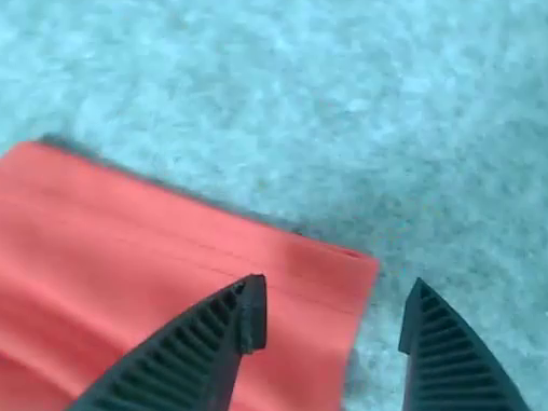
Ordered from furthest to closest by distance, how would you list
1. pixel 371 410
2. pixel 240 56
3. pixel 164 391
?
pixel 371 410, pixel 240 56, pixel 164 391

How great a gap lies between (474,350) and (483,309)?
0.171 feet

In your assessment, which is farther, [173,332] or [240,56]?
[240,56]

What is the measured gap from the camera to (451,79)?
0.428 feet

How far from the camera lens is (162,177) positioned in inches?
5.49

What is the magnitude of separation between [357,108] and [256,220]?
4.3 centimetres

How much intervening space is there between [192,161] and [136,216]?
2.3 cm

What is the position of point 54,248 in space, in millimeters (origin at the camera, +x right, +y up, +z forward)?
(-63, -12, 142)

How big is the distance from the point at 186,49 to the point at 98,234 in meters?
0.058

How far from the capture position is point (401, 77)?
13.1cm

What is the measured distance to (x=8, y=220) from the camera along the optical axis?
140 millimetres

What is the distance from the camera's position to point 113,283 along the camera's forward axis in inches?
5.68

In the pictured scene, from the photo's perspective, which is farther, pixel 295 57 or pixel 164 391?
pixel 295 57

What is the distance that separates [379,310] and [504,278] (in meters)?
0.038

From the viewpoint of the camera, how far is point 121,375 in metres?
0.091

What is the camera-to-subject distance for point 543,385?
0.150 meters

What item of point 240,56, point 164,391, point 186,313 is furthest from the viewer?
point 240,56

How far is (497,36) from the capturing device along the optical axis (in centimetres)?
12.8

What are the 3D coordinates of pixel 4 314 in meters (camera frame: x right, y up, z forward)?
(-0.079, -0.032, 0.146)

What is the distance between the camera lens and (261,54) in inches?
5.17

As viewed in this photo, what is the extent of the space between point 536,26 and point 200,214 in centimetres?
10.4

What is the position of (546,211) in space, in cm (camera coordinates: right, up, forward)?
(7.8, -0.2, 13.7)

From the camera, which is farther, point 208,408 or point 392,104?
point 392,104
